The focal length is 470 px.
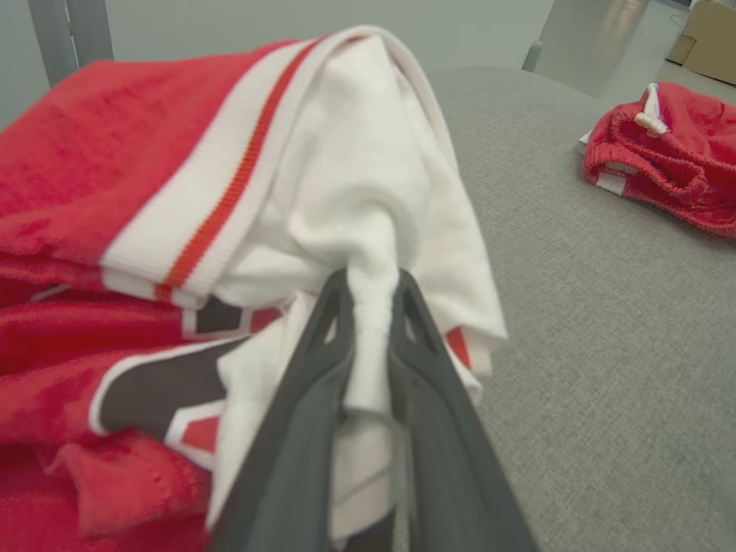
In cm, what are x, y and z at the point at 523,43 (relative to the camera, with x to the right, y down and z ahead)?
(36.5, -54.6, 107.0)

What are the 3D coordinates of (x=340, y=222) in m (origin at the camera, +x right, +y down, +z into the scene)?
(-0.005, -0.010, 0.090)

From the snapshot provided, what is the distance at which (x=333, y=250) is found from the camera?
0.088m

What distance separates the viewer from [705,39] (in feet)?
6.919

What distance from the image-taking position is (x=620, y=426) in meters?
0.198

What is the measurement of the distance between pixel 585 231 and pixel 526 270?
72 millimetres

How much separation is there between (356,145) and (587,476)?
0.525 feet

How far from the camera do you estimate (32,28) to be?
0.436 m

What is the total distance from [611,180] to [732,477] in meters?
0.214

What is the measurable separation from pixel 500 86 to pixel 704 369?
357 millimetres

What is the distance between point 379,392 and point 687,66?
2.824 m

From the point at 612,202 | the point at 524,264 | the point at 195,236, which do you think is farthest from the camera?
the point at 612,202

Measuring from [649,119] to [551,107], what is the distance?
15.1cm

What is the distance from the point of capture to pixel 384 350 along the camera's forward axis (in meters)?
0.079

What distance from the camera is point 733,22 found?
2.012 meters

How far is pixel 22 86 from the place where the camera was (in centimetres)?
46.1

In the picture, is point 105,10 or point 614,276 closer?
point 614,276

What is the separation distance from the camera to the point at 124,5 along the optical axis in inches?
19.01

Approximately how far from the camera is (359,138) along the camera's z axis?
8.9 centimetres

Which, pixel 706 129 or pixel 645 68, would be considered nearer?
pixel 706 129

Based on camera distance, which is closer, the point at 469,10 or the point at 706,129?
the point at 706,129

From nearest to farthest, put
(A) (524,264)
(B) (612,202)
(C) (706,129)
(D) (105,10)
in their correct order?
(A) (524,264) → (B) (612,202) → (C) (706,129) → (D) (105,10)

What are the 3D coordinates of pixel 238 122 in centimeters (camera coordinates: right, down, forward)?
(-2.7, -3.2, 9.4)
